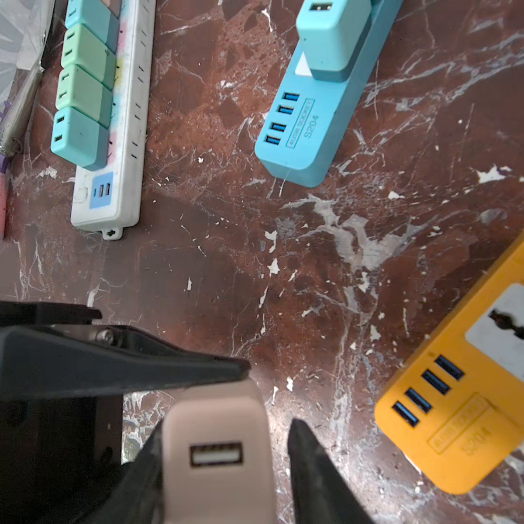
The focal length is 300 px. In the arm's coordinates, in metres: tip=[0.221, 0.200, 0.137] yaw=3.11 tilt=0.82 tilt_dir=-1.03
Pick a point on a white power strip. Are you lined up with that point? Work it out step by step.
White power strip: at (103, 213)
Spot straight below the gripper: (324, 377)
Gap right in the picture ≈ -0.205 m
Gap up in the picture ≈ 0.137 m
Picture right, in the arm's axes = (cos(yaw), sin(yaw)) = (cos(3.11), sin(3.11)) = (-1.000, 0.032)
Picture up, in the arm's axes = (-sin(yaw), cos(yaw)) = (-0.032, -1.000)
Move = gap right × picture right + gap up × picture up = -0.205 × (-1.000, 0.032) + 0.137 × (-0.032, -1.000) = (0.201, -0.144) m
New position = tip + move = (0.221, 0.200) + (0.201, -0.144) = (0.422, 0.056) m
Distance to move = √(0.201² + (-0.144)²) = 0.247 m
Lined up (within 0.02 m)? 0.247 ≥ 0.02, so no
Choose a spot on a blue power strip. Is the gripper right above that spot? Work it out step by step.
Blue power strip: at (298, 143)
Spot straight below the gripper: (324, 377)
Gap right in the picture ≈ -0.002 m
Gap up in the picture ≈ 0.150 m
Picture right, in the arm's axes = (cos(yaw), sin(yaw)) = (cos(3.11), sin(3.11)) = (-1.000, 0.032)
Picture up, in the arm's axes = (-sin(yaw), cos(yaw)) = (-0.032, -1.000)
Move = gap right × picture right + gap up × picture up = -0.002 × (-1.000, 0.032) + 0.150 × (-0.032, -1.000) = (-0.003, -0.150) m
New position = tip + move = (0.221, 0.200) + (-0.003, -0.150) = (0.218, 0.050) m
Distance to move = √((-0.003)² + (-0.150)²) = 0.150 m
Lined up (within 0.02 m)? 0.150 ≥ 0.02, so no
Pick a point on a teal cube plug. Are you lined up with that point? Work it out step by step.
Teal cube plug: at (79, 137)
Spot straight below the gripper: (324, 377)
Gap right in the picture ≈ -0.203 m
Gap up in the picture ≈ 0.198 m
Picture right, in the arm's axes = (cos(yaw), sin(yaw)) = (cos(3.11), sin(3.11)) = (-1.000, 0.032)
Picture up, in the arm's axes = (-sin(yaw), cos(yaw)) = (-0.032, -1.000)
Move = gap right × picture right + gap up × picture up = -0.203 × (-1.000, 0.032) + 0.198 × (-0.032, -1.000) = (0.197, -0.204) m
New position = tip + move = (0.221, 0.200) + (0.197, -0.204) = (0.418, -0.004) m
Distance to move = √(0.197² + (-0.204)²) = 0.284 m
Lined up (within 0.02 m)? 0.284 ≥ 0.02, so no
